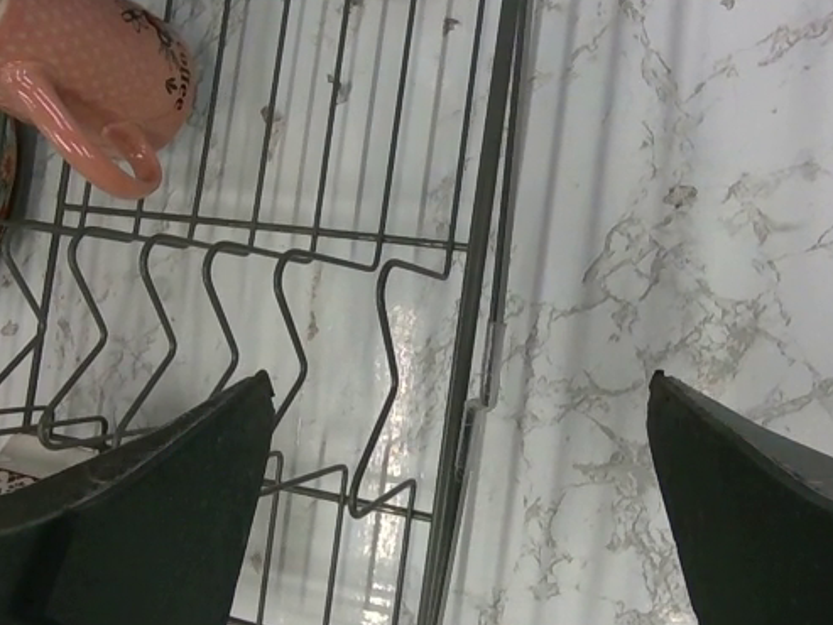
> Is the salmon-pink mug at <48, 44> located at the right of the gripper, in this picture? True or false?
false
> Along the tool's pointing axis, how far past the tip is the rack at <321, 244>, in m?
The approach depth from the fingertips to the rack at <321, 244> is about 0.136 meters.
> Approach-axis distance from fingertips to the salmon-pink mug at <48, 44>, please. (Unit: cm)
The forward distance from the fingertips along the gripper's pointing direction to the salmon-pink mug at <48, 44> is 13.7 centimeters.
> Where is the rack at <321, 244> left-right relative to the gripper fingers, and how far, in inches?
The lateral move that lines the hand up with the rack at <321, 244> is 2.5 inches to the left.
